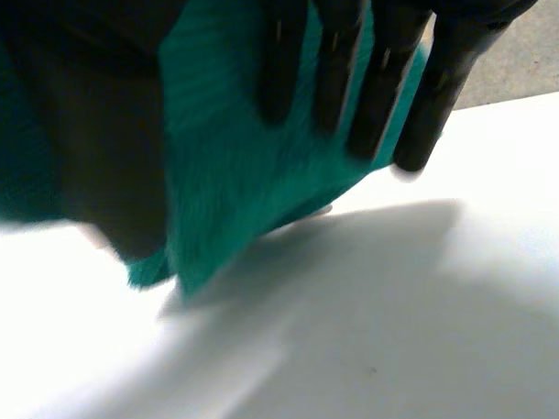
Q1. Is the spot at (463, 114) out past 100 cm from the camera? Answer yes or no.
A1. no

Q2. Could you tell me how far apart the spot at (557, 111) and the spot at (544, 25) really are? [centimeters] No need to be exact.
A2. approximately 16 cm

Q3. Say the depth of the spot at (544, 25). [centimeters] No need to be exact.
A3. approximately 52 cm

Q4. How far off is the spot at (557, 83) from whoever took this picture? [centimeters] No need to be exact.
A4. approximately 54 cm

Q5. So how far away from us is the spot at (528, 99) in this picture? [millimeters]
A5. approximately 557 mm

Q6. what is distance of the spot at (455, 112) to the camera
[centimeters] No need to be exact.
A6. approximately 64 cm

